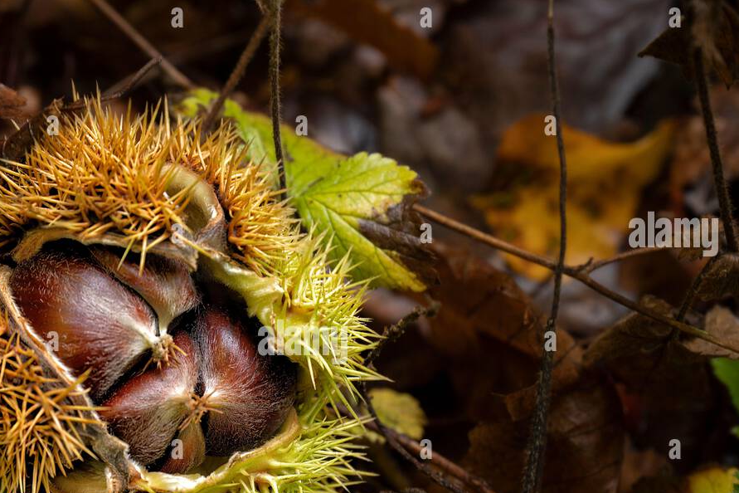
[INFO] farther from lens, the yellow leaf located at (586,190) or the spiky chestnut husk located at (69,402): The yellow leaf.
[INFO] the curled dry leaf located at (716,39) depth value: 17.2 cm.
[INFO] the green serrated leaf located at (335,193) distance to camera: 20.3 cm.
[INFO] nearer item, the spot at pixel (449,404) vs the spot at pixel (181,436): The spot at pixel (181,436).
